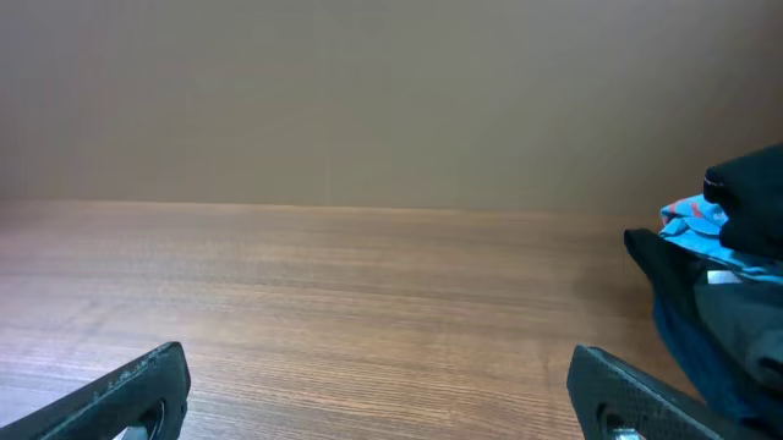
**For alignment with the black fabric near (743,182), what lateral step should the arm take?
(A) left by 27.6 centimeters (B) right by 27.6 centimeters**
(B) right by 27.6 centimeters

**Which direction and how far sideways to align the fingertips with the light-blue garment near (694,218)?
(A) right by 27.8 centimeters (B) left by 27.8 centimeters**
(A) right by 27.8 centimeters

**How far forward is the light-blue garment near (694,218), measured from the fingertips along where the gripper points?
(A) 56.8 centimeters (B) 38.2 centimeters (C) 25.7 centimeters (D) 17.3 centimeters**
(C) 25.7 centimeters

**How far forward of the tool tip is the black fabric near (743,182), along the tool axis?
(A) 22.1 centimeters (B) 32.0 centimeters**
(A) 22.1 centimeters

